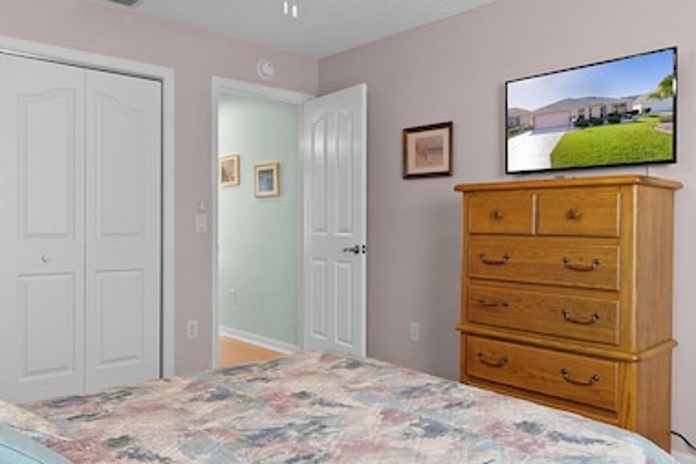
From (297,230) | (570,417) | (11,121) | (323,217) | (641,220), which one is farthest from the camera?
(297,230)

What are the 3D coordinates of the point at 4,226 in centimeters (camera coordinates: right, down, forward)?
(-191, -3, 357)

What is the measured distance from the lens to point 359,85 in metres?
4.21

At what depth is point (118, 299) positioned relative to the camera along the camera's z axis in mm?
3975

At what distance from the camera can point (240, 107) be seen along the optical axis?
6.13 m

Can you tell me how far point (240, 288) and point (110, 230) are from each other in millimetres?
2347

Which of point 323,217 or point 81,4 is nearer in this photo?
point 81,4

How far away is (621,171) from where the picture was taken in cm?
296

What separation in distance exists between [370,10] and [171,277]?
2146 millimetres

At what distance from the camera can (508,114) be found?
3.48m

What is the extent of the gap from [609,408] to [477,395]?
0.92 m

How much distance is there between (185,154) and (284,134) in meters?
1.50

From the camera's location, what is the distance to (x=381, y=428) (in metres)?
1.62

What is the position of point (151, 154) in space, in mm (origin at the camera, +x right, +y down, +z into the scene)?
(-1269, -500, 4093)

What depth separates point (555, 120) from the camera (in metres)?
3.22

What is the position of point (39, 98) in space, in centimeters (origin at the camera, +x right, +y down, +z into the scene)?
(-177, -77, 368)

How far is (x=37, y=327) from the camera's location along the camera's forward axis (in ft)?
12.1

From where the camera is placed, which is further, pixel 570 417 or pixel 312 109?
pixel 312 109

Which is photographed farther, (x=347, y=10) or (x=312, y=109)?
(x=312, y=109)

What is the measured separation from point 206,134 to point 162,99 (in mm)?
358

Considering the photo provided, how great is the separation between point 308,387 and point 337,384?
105mm

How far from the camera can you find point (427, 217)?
13.2ft

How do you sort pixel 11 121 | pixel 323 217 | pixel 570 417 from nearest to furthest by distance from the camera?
pixel 570 417
pixel 11 121
pixel 323 217
